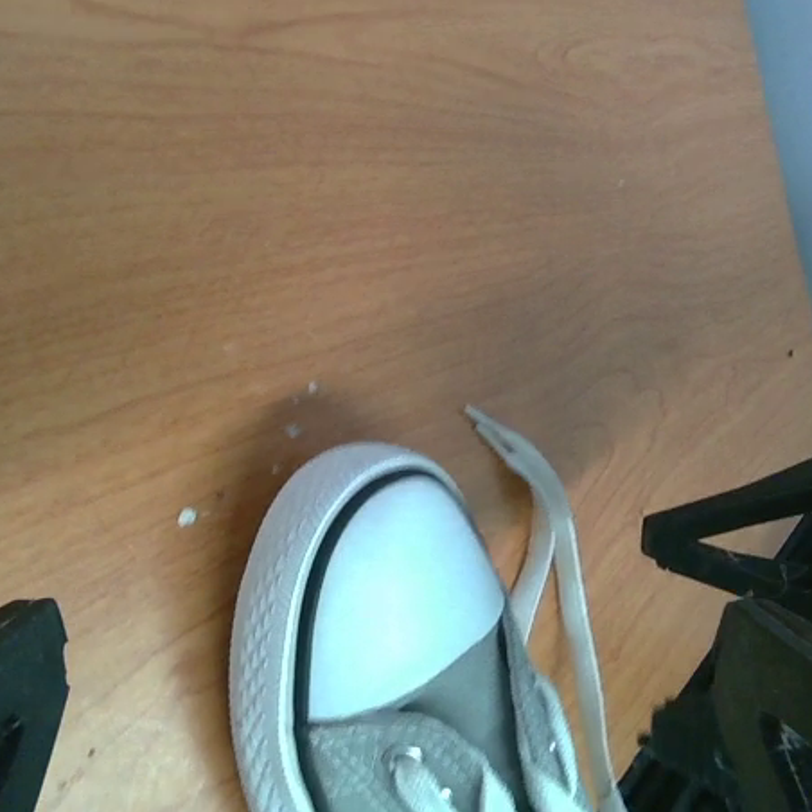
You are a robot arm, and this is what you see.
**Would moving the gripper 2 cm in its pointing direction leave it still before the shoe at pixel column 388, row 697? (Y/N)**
Y.

